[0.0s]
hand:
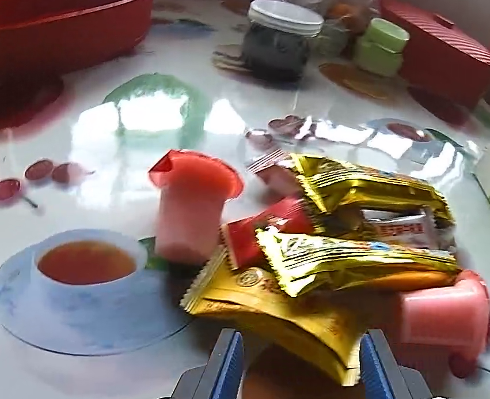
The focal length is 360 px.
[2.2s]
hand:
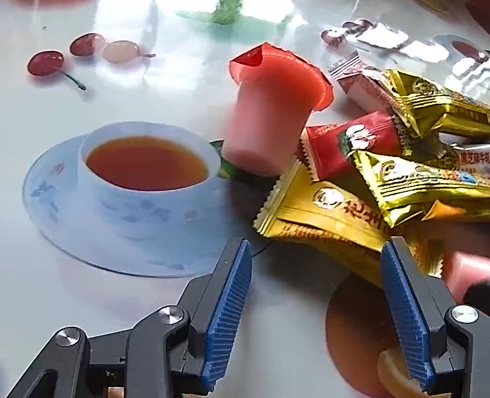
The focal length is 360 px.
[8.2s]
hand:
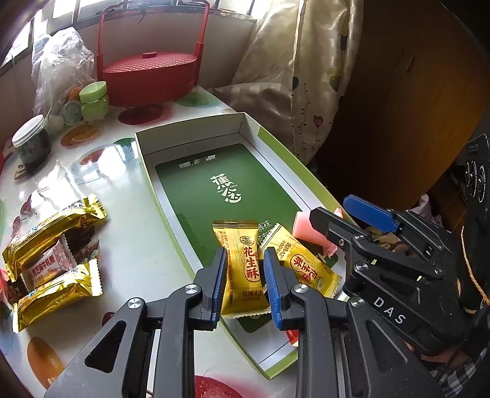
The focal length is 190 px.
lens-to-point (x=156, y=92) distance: 27.1 centimeters
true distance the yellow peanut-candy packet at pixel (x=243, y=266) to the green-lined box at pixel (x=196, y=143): 16.3 centimeters
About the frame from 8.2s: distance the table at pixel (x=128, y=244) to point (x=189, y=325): 10.8 centimeters
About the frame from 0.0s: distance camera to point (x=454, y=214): 23.6 centimeters
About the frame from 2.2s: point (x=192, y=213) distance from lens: 14.1 centimeters
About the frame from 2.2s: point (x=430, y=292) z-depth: 8.3 centimeters
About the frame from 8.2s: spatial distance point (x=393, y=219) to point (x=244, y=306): 14.1 centimeters
